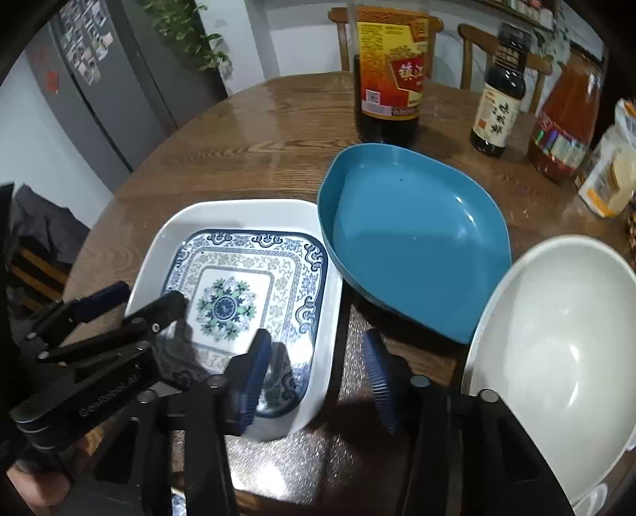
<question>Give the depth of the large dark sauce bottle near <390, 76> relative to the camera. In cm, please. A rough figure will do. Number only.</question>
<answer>13</answer>
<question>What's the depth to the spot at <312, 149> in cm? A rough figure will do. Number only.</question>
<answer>22</answer>
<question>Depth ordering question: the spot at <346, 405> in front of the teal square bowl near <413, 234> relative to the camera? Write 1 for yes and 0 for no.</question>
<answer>1</answer>
